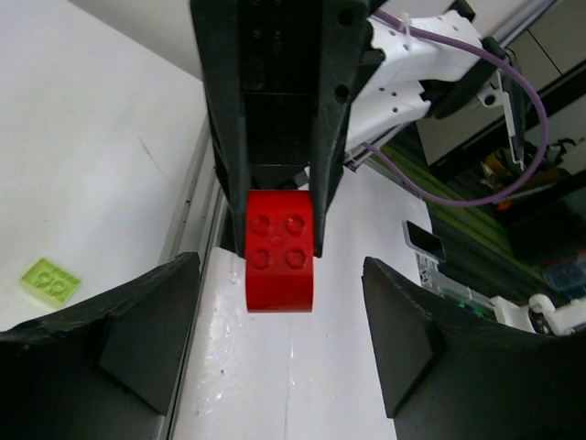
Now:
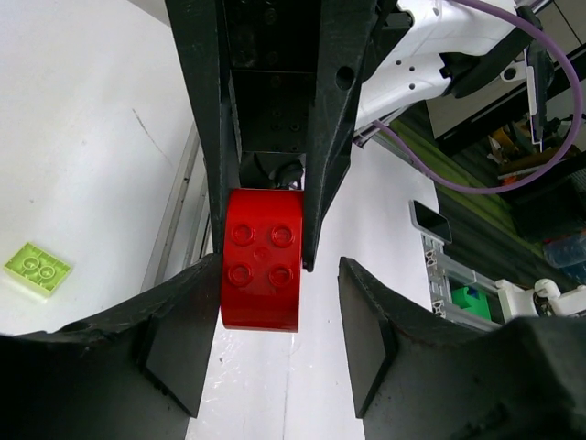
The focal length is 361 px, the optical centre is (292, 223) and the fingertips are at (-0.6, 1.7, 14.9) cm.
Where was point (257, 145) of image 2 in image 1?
[262, 157]
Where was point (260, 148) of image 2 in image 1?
[264, 160]
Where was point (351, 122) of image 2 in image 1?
[344, 137]
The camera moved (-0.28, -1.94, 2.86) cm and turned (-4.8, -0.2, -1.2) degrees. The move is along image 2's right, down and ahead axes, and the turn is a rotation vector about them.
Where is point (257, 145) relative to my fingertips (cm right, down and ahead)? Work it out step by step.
Match in image 1: (262, 157)
Lens distortion: small
With the camera's turn undone = (262, 157) rotated by (4.8, 0.2, 1.2) degrees = (264, 125)
Disparity in y = 125 - 145 = -20 px
Pixels from centre = 125 - 223 = -98 px
Depth = (focal length * move down - pixels from centre * move ahead) / disparity = (361 * (-1.94) - (-98) * 2.86) / (-20) = (-700.34 - (-280.28)) / (-20) = -420.06 / (-20) = 21.0 cm
Right of the camera = (x - centre x) * depth / focal length = (257 - 292) * 21.0 / 361 = -2.0 cm
Down from the camera = (y - centre y) * depth / focal length = (145 - 223) * 21.0 / 361 = -4.5 cm
Offset = (right, down, depth) - fingertips = (-2.0, -4.5, 21.0) - (-0.6, 1.7, 14.9) = (-1.4, -6.2, 6.1) cm
Between the fingers? no
